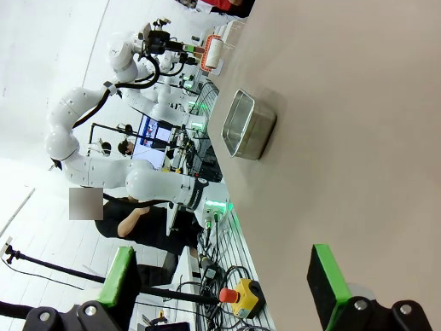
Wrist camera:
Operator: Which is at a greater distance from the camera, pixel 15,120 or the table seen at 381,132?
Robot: pixel 15,120
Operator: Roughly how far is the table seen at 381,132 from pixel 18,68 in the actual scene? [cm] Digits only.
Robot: 513.9
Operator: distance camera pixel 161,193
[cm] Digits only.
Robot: 111.7
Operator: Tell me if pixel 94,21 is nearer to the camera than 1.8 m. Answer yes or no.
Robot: no
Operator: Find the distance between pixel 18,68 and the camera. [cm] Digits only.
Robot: 393.3
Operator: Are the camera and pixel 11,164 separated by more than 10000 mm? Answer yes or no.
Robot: no
